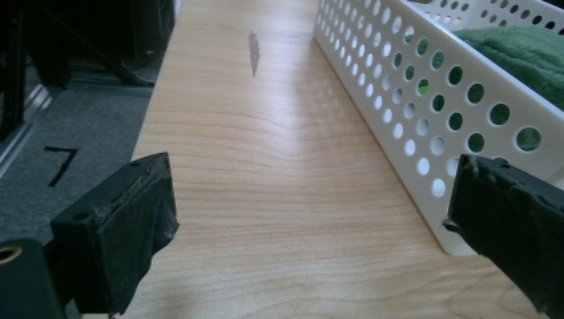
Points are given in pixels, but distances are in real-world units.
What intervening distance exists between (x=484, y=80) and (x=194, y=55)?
204 mm

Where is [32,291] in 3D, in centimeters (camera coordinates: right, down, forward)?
(-4.0, 2.1, 4.6)

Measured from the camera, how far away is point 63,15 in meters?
1.06

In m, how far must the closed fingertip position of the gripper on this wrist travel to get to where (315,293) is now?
0.05

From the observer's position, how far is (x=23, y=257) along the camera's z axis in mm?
53

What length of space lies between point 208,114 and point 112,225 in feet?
0.44

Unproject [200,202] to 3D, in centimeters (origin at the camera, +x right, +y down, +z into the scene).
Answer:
(-4.0, 2.1, 13.9)

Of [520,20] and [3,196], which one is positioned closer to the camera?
[520,20]

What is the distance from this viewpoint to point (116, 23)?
110.4cm

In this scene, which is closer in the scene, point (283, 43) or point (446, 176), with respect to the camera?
point (446, 176)

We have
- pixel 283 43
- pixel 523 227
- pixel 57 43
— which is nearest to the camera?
pixel 523 227

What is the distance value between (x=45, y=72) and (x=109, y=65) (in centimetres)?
21.4

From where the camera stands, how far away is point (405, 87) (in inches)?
6.69

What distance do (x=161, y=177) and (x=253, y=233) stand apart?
2.48 inches

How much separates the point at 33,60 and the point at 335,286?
134.6 cm

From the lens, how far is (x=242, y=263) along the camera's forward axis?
4.80 inches

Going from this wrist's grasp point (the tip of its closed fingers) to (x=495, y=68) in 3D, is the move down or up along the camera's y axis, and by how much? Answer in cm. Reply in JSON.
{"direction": "up", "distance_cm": 4.4}

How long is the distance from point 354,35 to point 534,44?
112 millimetres

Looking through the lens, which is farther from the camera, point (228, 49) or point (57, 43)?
point (57, 43)

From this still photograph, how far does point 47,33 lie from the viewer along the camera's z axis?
99.8cm

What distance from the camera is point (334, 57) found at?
0.26 meters

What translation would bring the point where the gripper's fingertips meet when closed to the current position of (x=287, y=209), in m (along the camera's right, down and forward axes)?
(-0.007, 0.018, 0.033)

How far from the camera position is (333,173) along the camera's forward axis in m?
0.17

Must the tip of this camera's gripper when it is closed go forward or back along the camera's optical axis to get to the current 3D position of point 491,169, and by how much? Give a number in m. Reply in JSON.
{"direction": "back", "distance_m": 0.037}

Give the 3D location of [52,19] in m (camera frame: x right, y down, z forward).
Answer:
(-0.783, -0.480, 0.977)

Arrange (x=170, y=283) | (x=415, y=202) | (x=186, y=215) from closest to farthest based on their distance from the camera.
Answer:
(x=170, y=283) → (x=186, y=215) → (x=415, y=202)

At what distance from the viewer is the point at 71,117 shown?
3.254 feet
